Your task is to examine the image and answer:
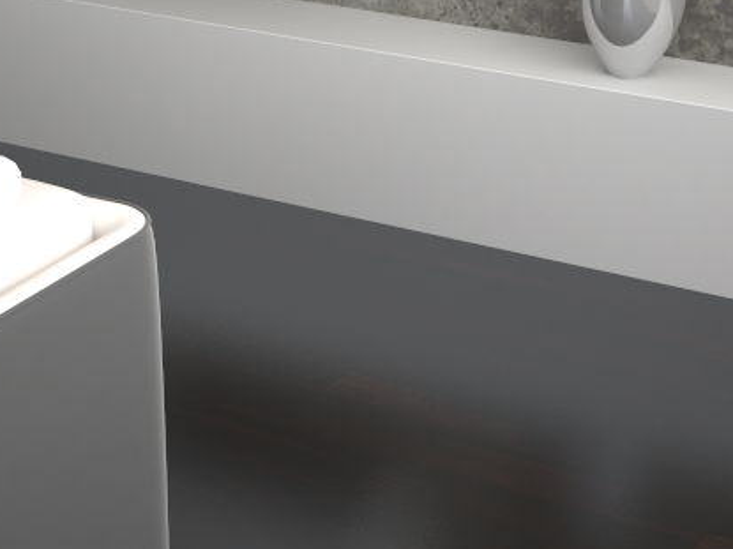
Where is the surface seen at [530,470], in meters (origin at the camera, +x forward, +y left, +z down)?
(2.49, -0.26, 0.30)

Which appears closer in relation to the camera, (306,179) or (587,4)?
(587,4)

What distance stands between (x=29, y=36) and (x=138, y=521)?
7.15 ft

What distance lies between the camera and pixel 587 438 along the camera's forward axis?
257 centimetres

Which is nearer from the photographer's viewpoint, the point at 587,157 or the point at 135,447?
the point at 135,447

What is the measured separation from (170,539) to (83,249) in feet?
2.68

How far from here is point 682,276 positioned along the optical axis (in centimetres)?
308

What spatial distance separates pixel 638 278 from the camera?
313 cm

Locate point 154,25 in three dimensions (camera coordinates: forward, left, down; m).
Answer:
(3.51, 0.48, -0.56)

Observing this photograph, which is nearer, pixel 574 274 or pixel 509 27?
pixel 574 274

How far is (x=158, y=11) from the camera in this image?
3.52m

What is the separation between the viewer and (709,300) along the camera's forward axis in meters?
3.04

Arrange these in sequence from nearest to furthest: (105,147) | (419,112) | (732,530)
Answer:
(732,530) → (419,112) → (105,147)

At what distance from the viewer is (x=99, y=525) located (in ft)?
5.56

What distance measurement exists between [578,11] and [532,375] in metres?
0.91

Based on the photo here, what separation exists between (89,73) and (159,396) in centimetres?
203

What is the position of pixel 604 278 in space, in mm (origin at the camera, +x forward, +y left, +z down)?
(3135, -481, 8)

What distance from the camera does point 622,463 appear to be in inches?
98.5

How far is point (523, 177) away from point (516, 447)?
0.79 meters

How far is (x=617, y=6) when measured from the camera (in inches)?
116

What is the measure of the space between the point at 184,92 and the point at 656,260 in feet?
3.77

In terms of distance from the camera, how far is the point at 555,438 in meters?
2.57

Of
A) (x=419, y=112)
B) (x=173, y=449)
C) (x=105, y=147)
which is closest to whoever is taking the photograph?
(x=173, y=449)
